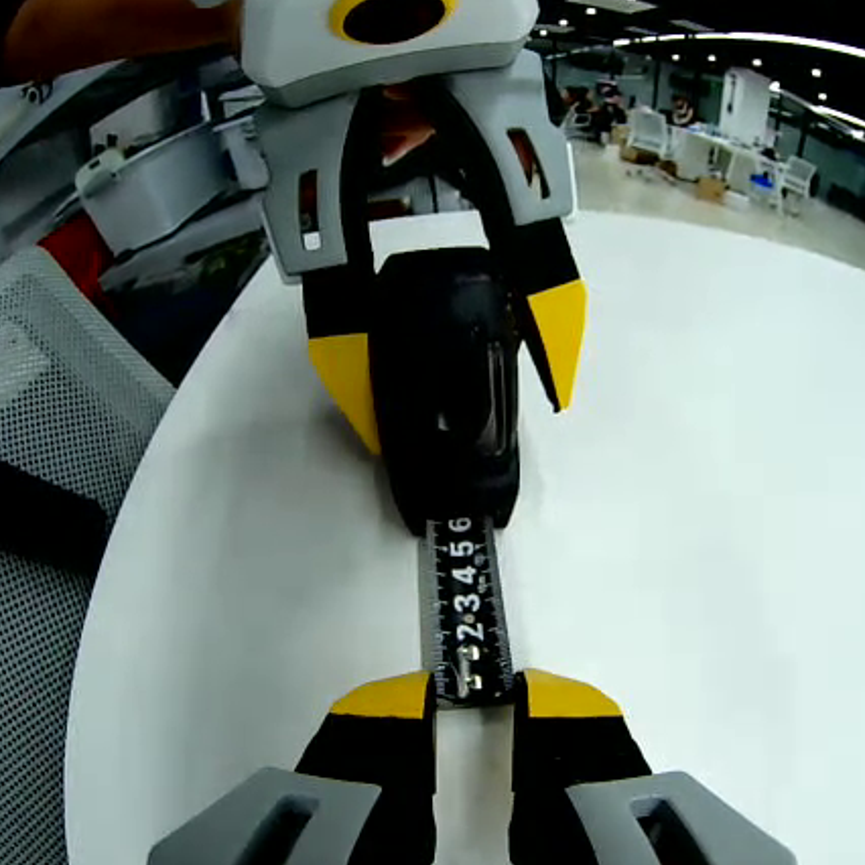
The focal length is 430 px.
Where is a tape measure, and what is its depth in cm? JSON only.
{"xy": [468, 652], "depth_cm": 11.9}
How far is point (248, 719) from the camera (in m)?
0.115
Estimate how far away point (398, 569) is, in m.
0.155
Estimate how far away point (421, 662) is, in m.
0.132
